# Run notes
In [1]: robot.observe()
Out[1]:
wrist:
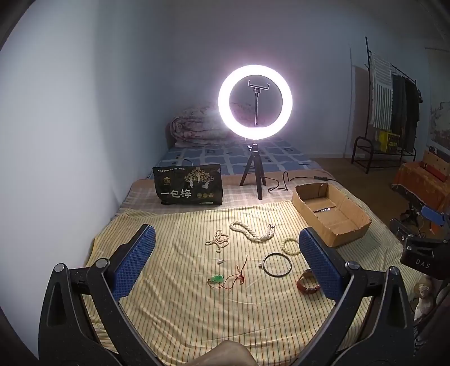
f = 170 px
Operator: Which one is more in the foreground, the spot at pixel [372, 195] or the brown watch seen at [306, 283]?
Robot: The brown watch seen at [306, 283]
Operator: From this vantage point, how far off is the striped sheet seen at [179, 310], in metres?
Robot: 0.263 meters
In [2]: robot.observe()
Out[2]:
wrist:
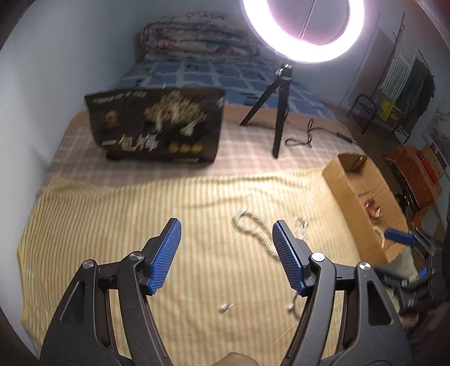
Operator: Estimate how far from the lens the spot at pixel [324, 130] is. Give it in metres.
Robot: 0.511 meters
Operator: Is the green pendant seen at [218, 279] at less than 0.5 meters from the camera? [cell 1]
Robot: Yes
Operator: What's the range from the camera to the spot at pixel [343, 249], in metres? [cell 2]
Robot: 0.252 meters
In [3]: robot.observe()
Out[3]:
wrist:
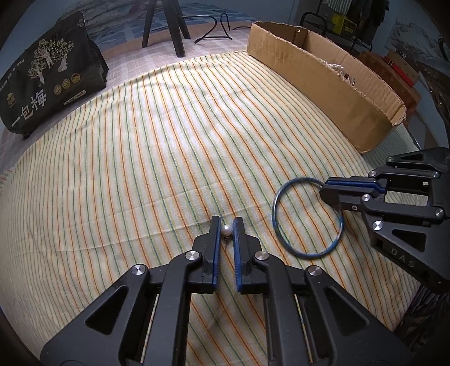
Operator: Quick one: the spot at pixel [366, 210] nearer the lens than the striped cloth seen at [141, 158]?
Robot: Yes
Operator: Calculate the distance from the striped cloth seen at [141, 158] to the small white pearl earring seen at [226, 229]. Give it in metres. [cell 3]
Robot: 0.097 meters
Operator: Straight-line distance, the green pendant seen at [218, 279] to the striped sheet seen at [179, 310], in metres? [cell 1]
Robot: 0.110 meters
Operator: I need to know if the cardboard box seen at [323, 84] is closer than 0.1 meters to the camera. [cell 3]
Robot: No
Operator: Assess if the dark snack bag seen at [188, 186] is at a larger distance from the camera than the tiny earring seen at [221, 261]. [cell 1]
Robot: Yes
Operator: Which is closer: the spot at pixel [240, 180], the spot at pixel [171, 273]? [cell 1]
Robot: The spot at pixel [171, 273]
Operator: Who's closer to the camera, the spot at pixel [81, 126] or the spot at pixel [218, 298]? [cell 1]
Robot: The spot at pixel [218, 298]
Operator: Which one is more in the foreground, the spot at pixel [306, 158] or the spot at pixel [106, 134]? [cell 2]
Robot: The spot at pixel [106, 134]
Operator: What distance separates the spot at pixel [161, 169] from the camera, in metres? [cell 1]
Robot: 0.564 meters
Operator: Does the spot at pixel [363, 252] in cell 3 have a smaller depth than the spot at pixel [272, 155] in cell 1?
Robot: Yes
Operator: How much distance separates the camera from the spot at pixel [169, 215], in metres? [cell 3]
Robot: 0.123 meters
